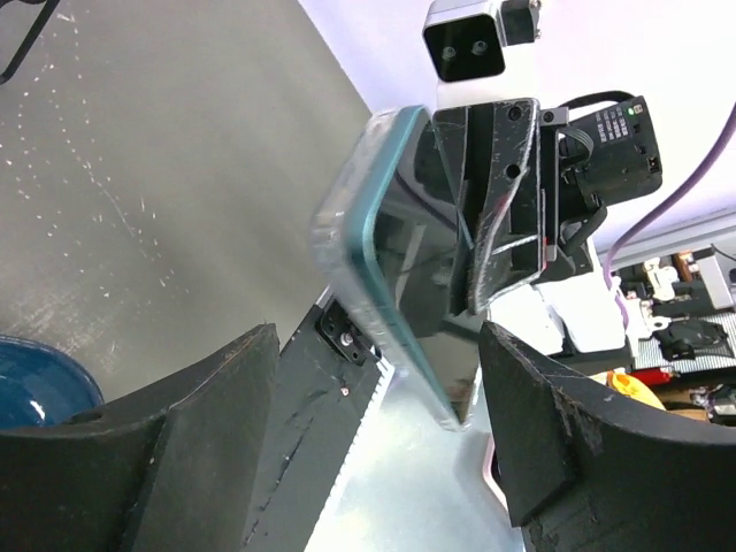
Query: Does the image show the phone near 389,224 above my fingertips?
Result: Yes.
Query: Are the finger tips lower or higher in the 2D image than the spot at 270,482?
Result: Higher.
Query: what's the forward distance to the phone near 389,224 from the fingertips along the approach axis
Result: ~2.2 centimetres.
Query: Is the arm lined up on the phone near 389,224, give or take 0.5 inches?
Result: No.
